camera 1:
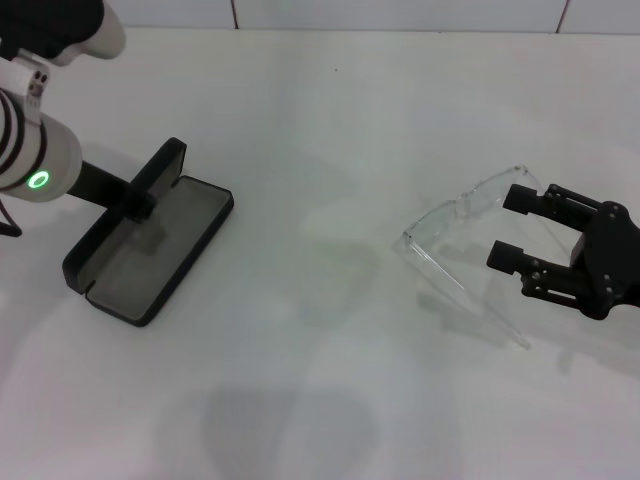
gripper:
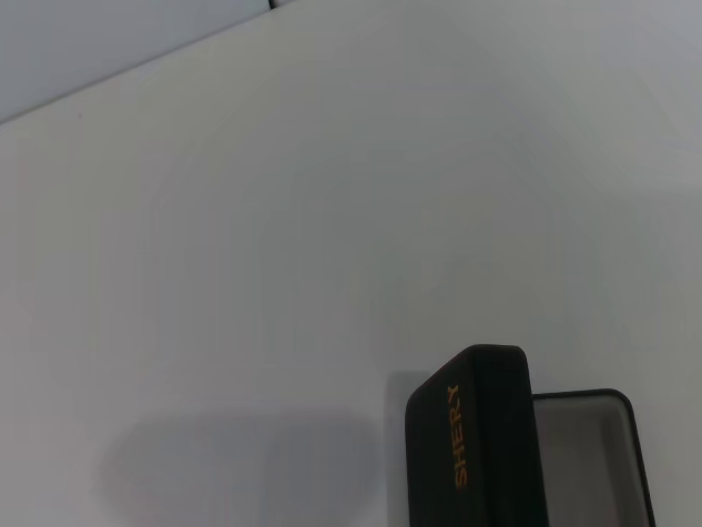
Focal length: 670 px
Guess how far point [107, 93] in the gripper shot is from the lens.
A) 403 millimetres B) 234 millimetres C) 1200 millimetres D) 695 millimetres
A
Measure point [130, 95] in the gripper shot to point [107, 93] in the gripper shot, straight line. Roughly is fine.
14 millimetres
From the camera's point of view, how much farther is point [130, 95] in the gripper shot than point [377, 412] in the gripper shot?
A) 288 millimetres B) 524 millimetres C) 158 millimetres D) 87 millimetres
D
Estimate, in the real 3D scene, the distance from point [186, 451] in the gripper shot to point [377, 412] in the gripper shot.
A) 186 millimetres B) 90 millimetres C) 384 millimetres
B
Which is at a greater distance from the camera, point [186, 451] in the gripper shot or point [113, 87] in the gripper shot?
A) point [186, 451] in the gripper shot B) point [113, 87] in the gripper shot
B
